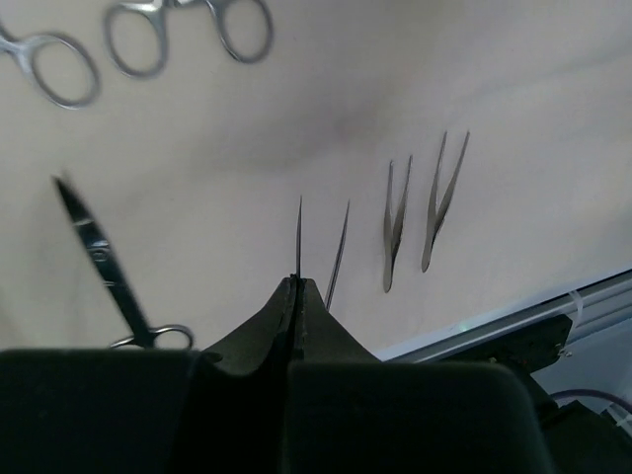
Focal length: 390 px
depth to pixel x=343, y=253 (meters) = 0.253
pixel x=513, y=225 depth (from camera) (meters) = 0.293
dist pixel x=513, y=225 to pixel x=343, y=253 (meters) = 0.141
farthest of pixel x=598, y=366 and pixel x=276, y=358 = pixel x=598, y=366
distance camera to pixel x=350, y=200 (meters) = 0.234
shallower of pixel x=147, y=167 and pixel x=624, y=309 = pixel x=147, y=167
